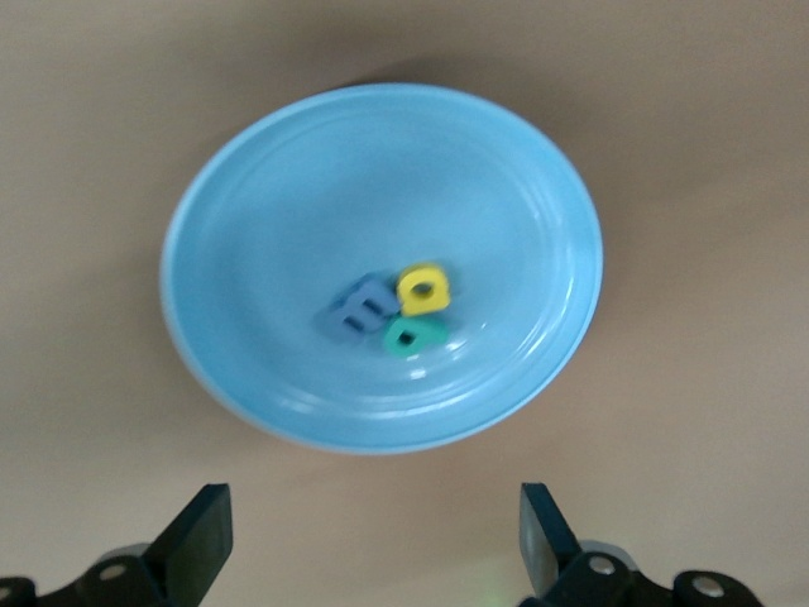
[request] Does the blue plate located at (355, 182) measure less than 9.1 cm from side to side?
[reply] no
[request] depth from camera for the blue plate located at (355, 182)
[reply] It's roughly 21.1 cm from the lens.
